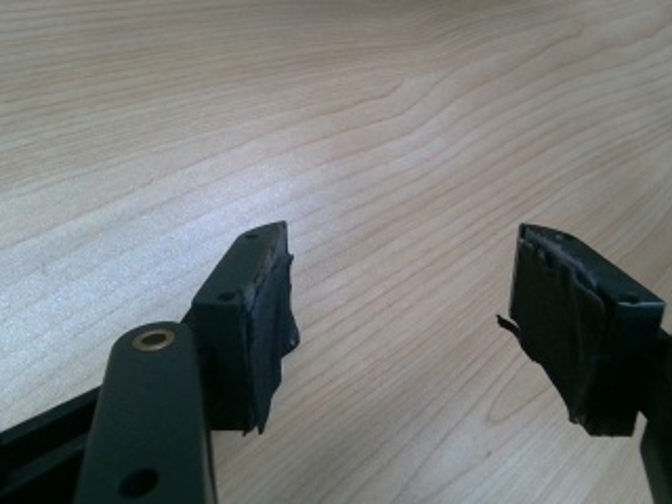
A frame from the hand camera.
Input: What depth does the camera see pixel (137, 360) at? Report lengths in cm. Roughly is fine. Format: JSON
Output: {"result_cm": 6}
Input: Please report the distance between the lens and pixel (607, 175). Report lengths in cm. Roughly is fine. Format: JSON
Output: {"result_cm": 23}
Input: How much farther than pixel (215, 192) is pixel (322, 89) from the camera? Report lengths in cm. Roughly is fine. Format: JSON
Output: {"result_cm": 3}
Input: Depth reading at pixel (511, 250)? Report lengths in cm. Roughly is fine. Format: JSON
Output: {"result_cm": 19}
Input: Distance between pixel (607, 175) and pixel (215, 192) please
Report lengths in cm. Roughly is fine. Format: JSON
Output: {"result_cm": 20}
